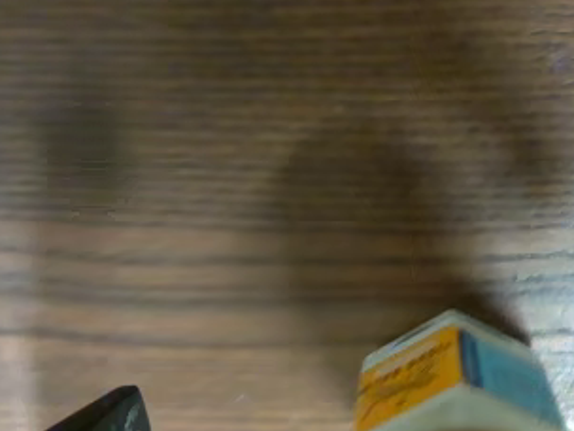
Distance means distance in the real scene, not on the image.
how far away is the spot at pixel 208,324 from the spot at pixel 76,40
Reply in plain English.
Answer: The distance is about 66 mm.
distance from camera to the spot at pixel 246,362? Reply in plain English.
Answer: Estimated at 147 mm.
i need the depth for the spot at pixel 208,324
Reply in plain English.
Answer: The camera is 146 mm from the spot at pixel 208,324.
